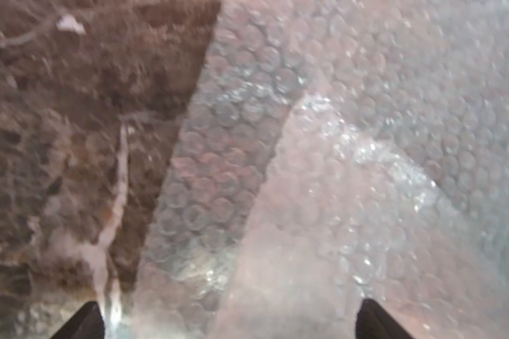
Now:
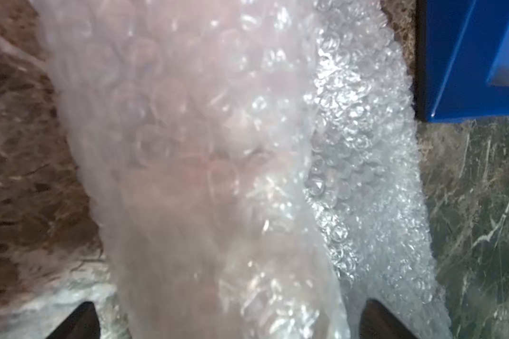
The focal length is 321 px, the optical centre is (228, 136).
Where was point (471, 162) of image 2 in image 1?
out of view
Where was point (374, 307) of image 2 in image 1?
on the gripper
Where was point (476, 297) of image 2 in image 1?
out of view
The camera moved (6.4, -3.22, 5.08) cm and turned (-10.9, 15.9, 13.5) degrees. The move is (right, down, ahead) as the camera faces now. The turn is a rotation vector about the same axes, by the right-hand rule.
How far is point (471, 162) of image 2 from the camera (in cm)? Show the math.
In image 1: out of view, so can't triangulate
Depth by eye: about 30.3 cm
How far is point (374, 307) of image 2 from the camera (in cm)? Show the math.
In image 1: it moves with the camera, so can't triangulate
Depth by eye: about 8.8 cm
